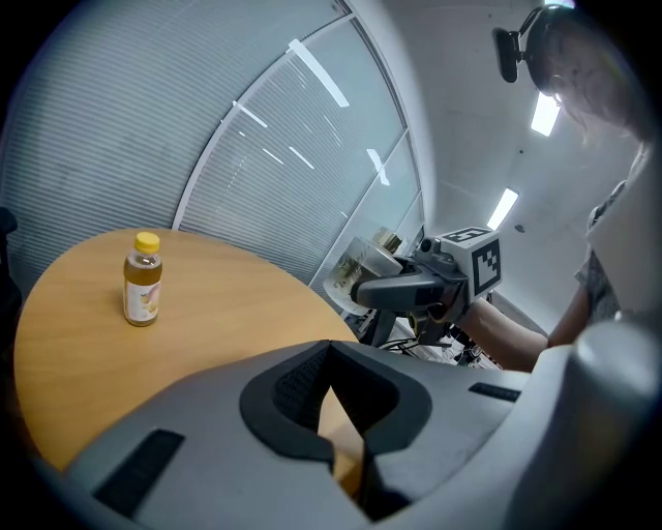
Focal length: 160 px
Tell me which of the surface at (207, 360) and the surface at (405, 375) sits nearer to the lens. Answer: The surface at (405, 375).
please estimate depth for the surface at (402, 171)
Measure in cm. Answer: 147.5 cm.
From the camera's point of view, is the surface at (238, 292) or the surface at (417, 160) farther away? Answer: The surface at (417, 160).
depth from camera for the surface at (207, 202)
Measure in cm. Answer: 60.2 cm.
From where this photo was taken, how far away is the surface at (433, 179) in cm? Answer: 210.8 cm.
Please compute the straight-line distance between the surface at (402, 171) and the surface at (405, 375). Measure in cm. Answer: 194.6 cm.
